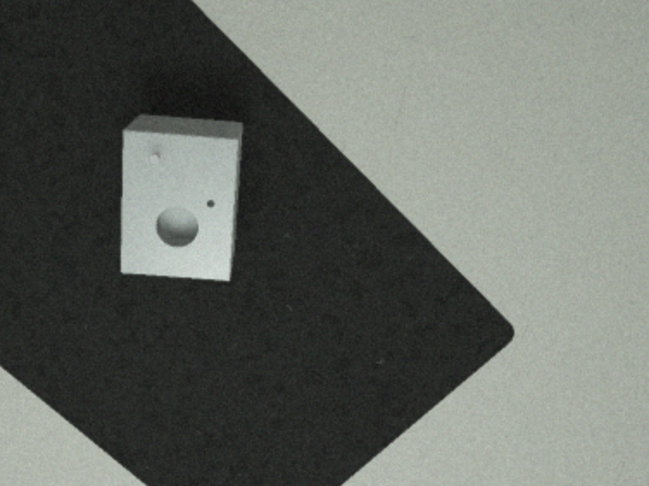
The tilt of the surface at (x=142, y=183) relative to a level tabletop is 0 deg.
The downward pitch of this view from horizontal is 73 deg.
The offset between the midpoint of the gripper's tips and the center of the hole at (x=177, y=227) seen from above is 5 cm.
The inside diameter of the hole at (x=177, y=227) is 2 cm.
